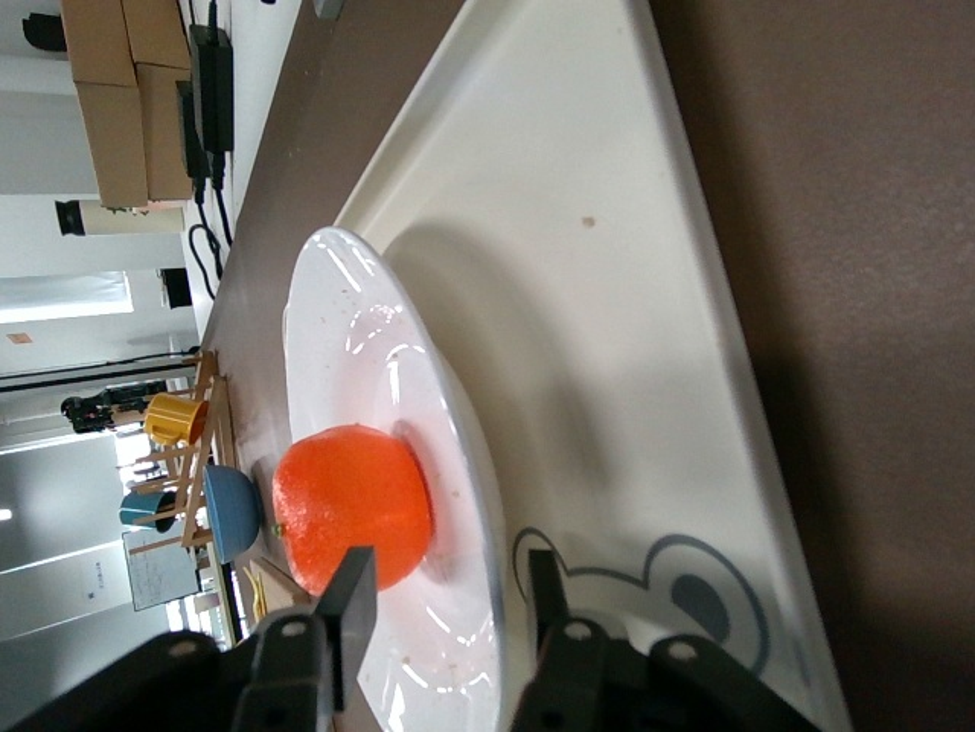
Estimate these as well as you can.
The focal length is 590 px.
lateral offset of the plate at (444, 459) from the gripper fingers (cm)? Reply in plain English.

Compared with the fingertips, the plate at (444, 459) sits off to the side by 0.7 cm to the left.

The plate at (444, 459) — how far ahead of the fingertips along the approach axis (cm)? Reply in plain English.

To be level with the plate at (444, 459), the gripper must still advance 6.8 cm.

wrist cam: the plate at (444, 459) above or below the jaws' center line, how far
(in cm) Reply in plain English.

On the wrist cam picture, the plate at (444, 459) is away from where the fingers aim, vertically, by 1.7 cm up.

